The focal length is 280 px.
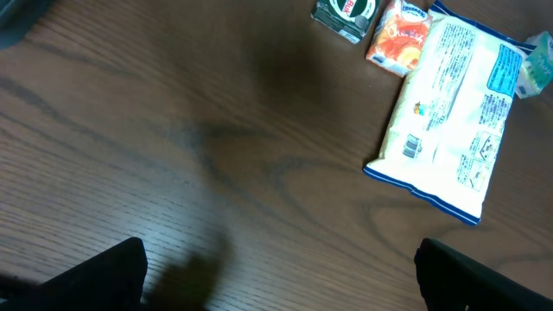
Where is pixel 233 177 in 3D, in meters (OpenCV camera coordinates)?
(-0.044, 0.021, 0.277)

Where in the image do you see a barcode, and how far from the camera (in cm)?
[413,144], 29.5 cm

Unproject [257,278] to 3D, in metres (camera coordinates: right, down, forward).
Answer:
(-0.021, 0.121, 0.277)

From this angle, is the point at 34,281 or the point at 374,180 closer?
the point at 34,281

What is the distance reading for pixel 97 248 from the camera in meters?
0.244

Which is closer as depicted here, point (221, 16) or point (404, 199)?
point (221, 16)

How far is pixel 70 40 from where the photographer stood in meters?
0.249

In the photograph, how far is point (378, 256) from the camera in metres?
0.313

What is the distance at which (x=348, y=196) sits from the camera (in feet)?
1.009

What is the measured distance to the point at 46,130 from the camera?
0.240 m

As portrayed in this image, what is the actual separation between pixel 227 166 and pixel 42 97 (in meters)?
0.170

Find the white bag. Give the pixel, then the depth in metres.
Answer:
(454, 112), 0.298 metres

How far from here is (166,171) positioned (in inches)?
10.32

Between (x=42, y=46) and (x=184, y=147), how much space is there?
148mm

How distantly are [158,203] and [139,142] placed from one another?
0.192ft

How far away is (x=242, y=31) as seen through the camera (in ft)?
0.948

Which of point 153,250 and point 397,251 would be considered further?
point 397,251

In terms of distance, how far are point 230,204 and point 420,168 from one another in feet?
0.655

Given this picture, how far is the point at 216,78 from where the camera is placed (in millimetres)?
279
